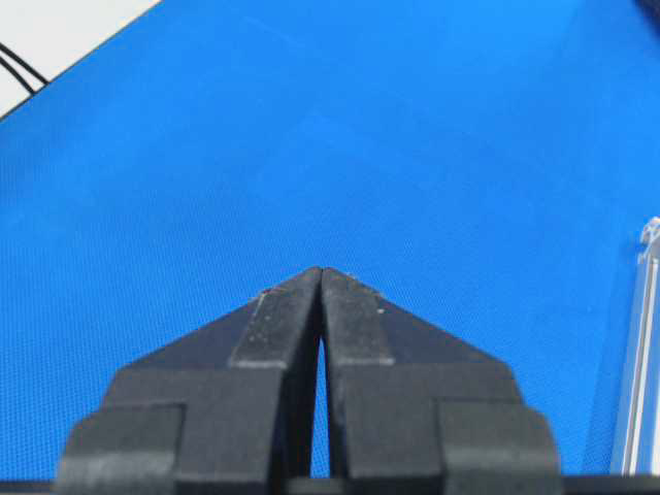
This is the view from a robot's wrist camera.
Looking at this photo, what's the depth of the pale translucent strip near (641, 352)? Answer in centimeters. Round it.
Answer:
About 27 cm
